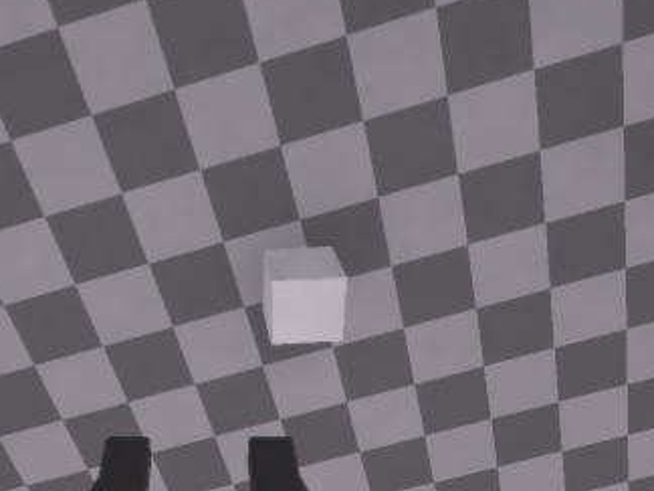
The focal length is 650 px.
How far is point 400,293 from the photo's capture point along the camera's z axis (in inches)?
8.18

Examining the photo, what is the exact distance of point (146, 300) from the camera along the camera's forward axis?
191 mm

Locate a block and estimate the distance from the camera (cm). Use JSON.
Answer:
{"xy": [303, 296], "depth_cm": 17.8}

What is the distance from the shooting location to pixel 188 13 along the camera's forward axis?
16.0 cm

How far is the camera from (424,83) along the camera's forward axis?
0.593 ft

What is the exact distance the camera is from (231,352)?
0.672 feet

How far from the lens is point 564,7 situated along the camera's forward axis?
18.0 centimetres

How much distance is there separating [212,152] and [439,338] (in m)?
0.10

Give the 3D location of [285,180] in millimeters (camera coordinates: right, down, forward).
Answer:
(-12, -18, 184)

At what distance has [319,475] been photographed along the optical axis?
23.4cm

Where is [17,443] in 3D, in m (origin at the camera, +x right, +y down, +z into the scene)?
(-0.104, 0.067, 0.204)

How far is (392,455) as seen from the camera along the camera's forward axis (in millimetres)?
236
